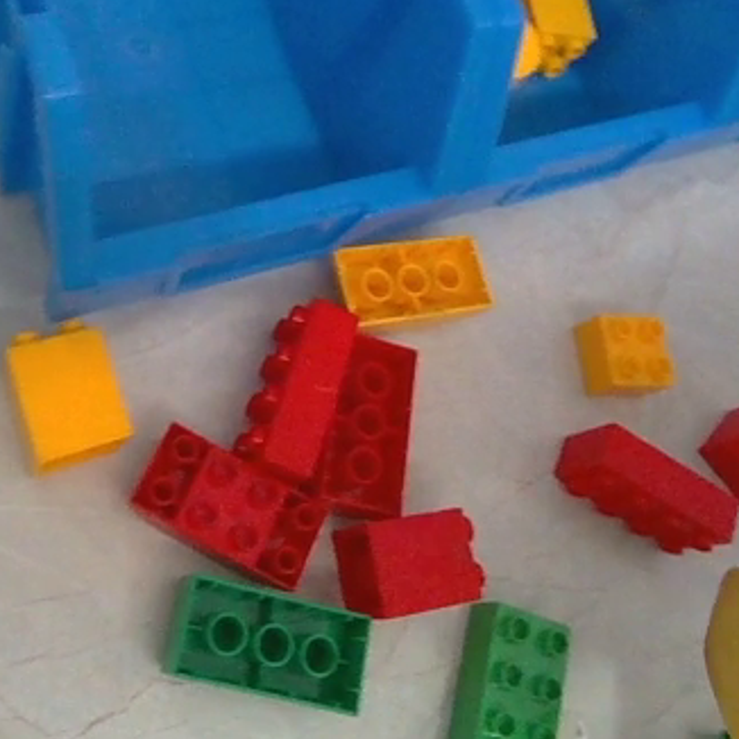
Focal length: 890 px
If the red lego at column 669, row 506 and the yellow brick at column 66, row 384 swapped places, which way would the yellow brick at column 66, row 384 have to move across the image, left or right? right
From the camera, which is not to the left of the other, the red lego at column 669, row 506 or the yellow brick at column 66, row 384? the red lego
